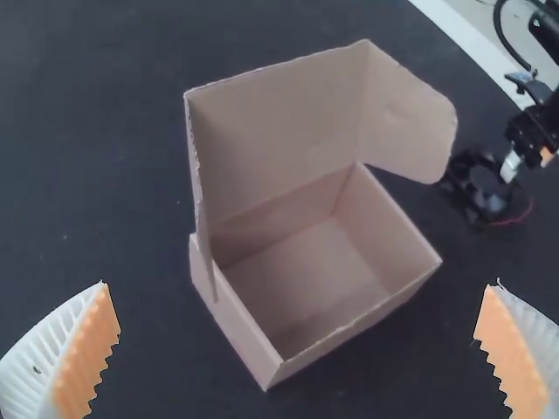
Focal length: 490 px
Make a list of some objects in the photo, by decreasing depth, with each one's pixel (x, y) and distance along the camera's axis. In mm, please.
1. black cooling fan: [472, 181], 539 mm
2. open cardboard box: [297, 250], 483 mm

